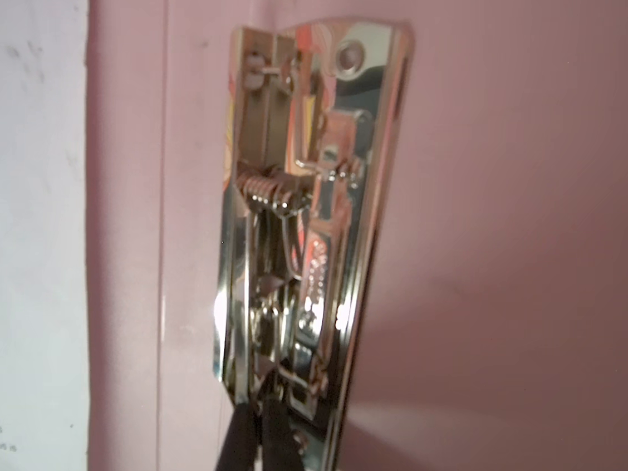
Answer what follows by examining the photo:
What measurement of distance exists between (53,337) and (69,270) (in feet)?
0.08

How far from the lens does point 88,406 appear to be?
12.5cm

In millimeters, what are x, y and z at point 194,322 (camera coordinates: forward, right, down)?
(106, -35, 23)

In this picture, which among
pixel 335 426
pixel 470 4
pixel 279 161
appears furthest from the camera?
pixel 335 426

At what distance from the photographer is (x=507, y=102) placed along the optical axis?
0.07m

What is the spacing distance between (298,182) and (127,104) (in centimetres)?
4.8

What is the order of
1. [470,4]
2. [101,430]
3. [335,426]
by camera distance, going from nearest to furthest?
[470,4]
[335,426]
[101,430]

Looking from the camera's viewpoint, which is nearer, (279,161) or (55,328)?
(279,161)

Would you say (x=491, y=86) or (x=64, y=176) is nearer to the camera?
(x=491, y=86)

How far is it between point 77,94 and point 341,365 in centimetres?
9.4

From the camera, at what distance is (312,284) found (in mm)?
92

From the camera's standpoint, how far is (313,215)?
0.281 feet

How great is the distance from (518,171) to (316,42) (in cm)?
4.2

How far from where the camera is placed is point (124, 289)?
0.350 ft

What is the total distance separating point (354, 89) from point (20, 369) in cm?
13.7

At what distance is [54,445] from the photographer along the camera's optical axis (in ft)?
0.43

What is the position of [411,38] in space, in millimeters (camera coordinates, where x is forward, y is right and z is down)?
(67, 17, -33)

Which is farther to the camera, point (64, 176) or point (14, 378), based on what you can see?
point (14, 378)

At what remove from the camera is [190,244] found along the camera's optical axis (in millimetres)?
98

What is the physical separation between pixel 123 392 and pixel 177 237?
6.1 centimetres

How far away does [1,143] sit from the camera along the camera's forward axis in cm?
9.2

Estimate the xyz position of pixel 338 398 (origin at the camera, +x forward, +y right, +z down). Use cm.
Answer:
(10.1, 0.5, 3.9)

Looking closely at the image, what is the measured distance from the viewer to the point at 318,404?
0.336 feet
